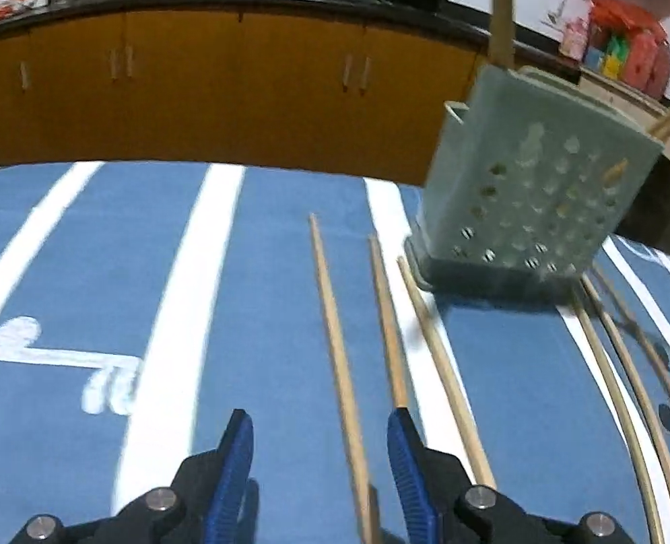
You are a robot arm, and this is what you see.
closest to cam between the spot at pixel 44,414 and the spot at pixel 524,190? the spot at pixel 44,414
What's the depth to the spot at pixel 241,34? 111.9 cm
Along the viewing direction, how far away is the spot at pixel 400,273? 26.8 cm
